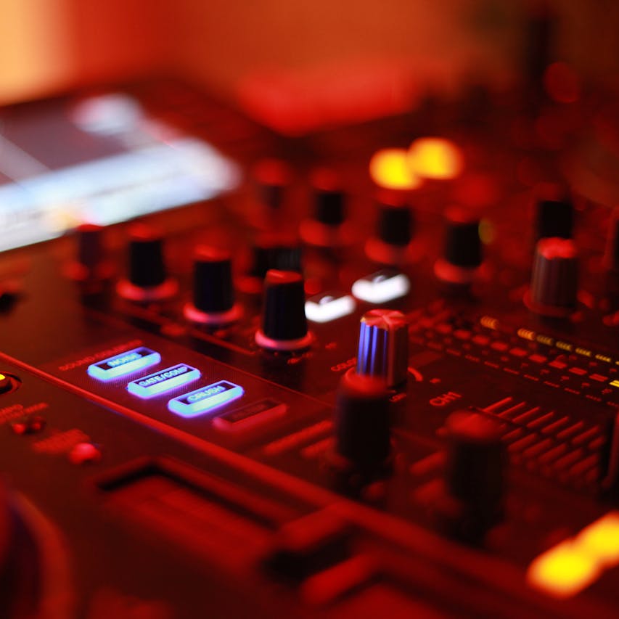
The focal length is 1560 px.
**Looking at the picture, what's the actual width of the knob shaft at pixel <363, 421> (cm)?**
Approximately 1.1 centimetres.

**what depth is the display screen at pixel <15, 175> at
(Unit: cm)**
That's 46.7 centimetres.

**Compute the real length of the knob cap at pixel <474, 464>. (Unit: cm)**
2.0 centimetres or so.

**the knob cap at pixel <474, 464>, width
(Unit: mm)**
Something like 11 millimetres.

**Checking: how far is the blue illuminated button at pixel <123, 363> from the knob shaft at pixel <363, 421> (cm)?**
6.8 centimetres

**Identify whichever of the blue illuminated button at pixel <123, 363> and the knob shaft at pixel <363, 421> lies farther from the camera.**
The blue illuminated button sits farther back.

